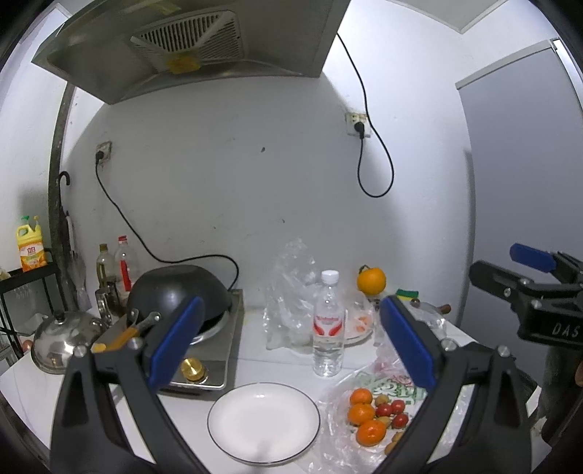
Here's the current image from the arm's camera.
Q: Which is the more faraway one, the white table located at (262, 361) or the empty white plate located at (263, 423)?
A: The white table
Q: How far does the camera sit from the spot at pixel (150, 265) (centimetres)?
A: 69.7 centimetres
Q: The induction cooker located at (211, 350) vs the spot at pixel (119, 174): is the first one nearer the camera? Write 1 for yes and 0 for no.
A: 1
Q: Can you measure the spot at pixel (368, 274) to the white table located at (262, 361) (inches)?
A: 16.1 inches
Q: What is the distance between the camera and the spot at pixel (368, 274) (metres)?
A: 0.660 metres
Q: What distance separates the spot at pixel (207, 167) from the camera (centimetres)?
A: 68.1 centimetres
